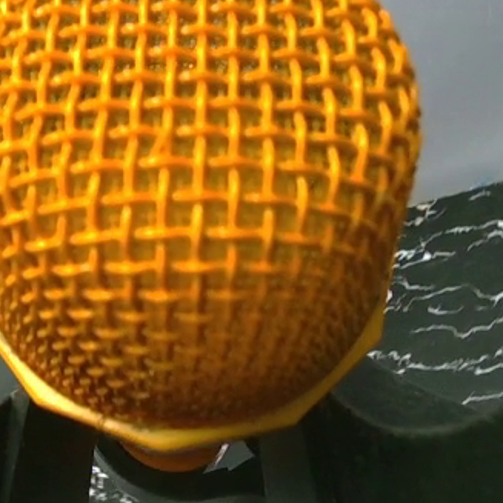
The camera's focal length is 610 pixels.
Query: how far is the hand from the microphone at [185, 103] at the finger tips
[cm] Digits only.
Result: 10.1
